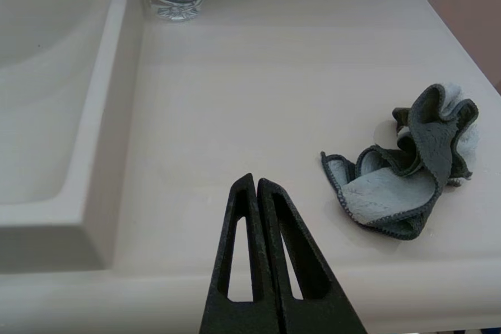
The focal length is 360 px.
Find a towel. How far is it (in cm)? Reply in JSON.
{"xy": [405, 168], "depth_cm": 26.9}
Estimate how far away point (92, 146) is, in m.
0.23
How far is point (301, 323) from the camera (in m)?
0.07
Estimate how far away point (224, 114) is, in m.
0.34
